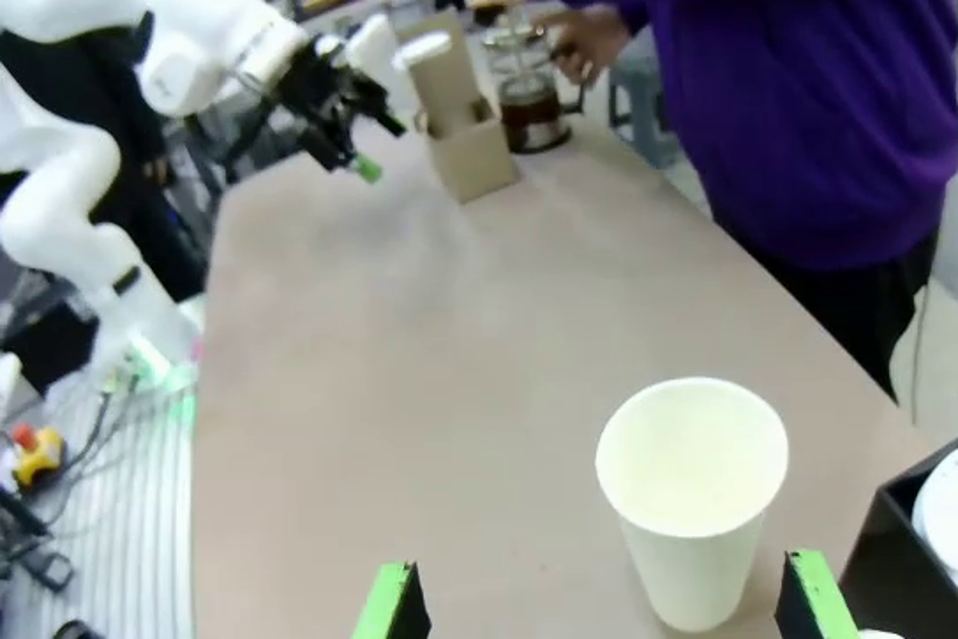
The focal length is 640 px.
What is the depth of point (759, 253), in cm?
70.6
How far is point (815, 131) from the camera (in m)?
0.51
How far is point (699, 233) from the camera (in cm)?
66.1
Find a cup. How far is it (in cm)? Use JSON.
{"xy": [692, 452], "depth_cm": 34.4}
